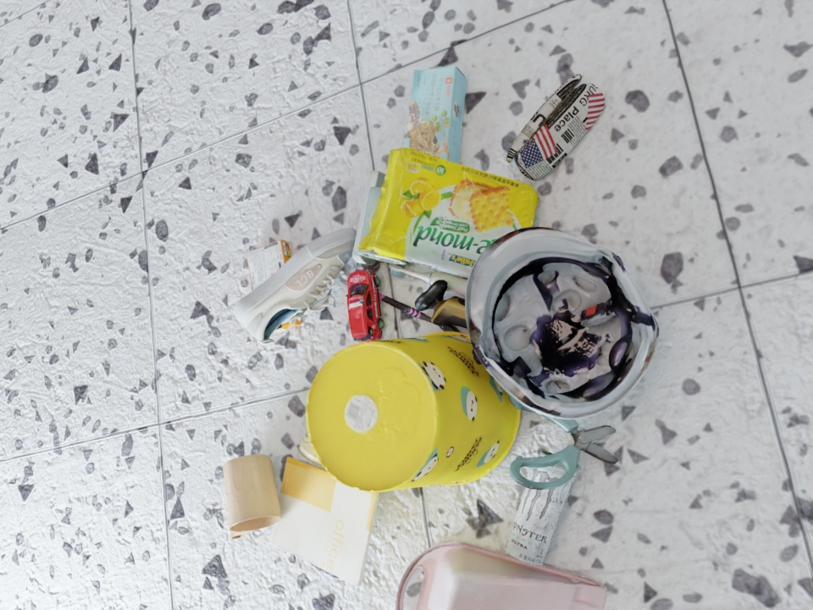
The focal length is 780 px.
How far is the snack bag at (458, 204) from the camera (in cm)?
113.2
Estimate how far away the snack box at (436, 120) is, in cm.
123.4
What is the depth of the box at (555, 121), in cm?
114.4
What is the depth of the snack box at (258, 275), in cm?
133.6
